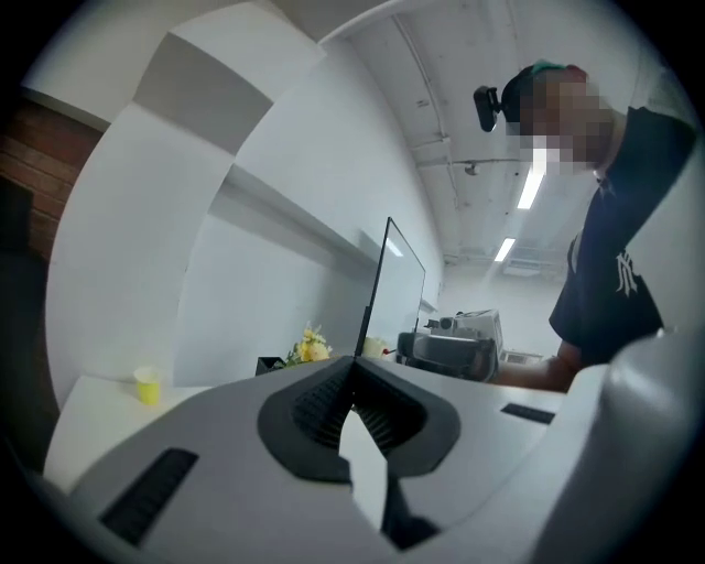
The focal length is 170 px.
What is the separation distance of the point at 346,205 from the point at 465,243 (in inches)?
171.89

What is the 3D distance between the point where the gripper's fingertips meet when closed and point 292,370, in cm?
5.1

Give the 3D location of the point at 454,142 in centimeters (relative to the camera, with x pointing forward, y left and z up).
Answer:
(158.6, -129.6, 174.3)

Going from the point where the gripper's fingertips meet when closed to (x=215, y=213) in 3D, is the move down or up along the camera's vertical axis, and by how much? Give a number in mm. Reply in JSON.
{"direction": "up", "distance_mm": 301}

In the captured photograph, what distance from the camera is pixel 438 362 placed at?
0.139m

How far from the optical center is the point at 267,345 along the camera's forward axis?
74.7 cm

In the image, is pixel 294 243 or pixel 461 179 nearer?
pixel 294 243

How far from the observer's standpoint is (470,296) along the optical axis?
4.551m

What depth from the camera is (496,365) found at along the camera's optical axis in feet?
0.528

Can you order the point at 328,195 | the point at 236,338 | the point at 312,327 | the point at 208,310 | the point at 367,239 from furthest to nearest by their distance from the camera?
the point at 367,239 > the point at 312,327 > the point at 328,195 > the point at 236,338 > the point at 208,310

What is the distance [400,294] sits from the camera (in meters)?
1.323

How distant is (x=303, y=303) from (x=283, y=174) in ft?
2.172

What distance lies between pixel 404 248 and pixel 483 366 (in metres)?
1.225

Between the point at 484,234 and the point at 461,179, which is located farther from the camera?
the point at 484,234

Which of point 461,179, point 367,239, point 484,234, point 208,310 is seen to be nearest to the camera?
point 208,310

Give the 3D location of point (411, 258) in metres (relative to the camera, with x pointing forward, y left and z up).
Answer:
(1.486, -0.535, 0.179)

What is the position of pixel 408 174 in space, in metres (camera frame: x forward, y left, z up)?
(1.789, -0.665, 1.264)

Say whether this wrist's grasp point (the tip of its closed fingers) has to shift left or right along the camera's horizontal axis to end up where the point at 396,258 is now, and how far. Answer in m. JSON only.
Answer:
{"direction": "right", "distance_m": 0.297}

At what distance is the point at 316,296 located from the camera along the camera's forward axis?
100.2 cm

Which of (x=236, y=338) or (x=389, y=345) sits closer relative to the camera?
(x=236, y=338)

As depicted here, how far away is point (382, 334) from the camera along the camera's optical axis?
1109 millimetres

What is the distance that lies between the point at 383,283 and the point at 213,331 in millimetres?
929

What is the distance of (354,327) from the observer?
1.378m

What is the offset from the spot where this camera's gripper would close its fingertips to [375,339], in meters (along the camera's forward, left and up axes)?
(0.784, -0.112, -0.298)

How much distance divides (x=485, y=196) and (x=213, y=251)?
367.2cm

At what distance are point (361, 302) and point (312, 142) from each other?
119.8 cm

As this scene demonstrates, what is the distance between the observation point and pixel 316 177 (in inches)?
28.07
